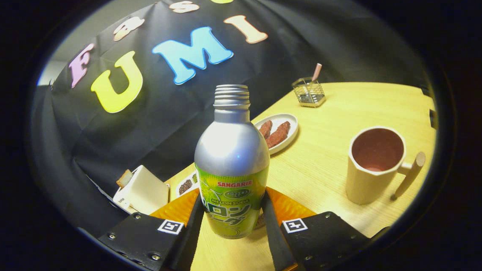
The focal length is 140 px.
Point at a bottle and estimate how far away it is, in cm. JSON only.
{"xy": [232, 152], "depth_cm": 9.1}
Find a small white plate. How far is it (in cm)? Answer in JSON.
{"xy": [277, 118], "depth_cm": 50.2}
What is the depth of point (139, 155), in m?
0.568
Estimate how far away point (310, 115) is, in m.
0.432
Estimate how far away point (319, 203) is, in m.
0.177
